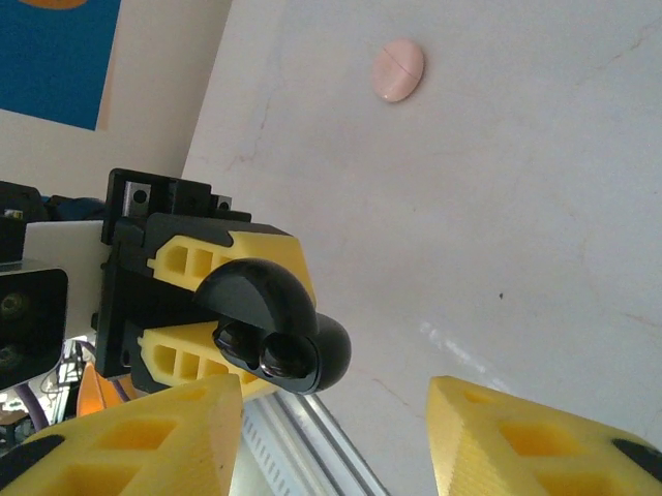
**Question:** How far is the pale pink case near [398, 70] displaced vertically from the end effector's aim, in the end effector frame? Answer in a sentence.
**Answer:** According to the wrist camera, the pale pink case near [398, 70] sits relative to the claw's center line at 0.055 m up.

**Question:** Give the horizontal offset in the image from the fingertips to the pale pink case near [398, 70]. Answer in a sentence.
**Answer:** The sideways correction needed to align the end effector with the pale pink case near [398, 70] is 0.052 m right.

**Question:** Depth reading at the pale pink case near [398, 70]? Answer in a sentence.
**Answer:** Looking through the camera, the pale pink case near [398, 70] is about 0.325 m away.

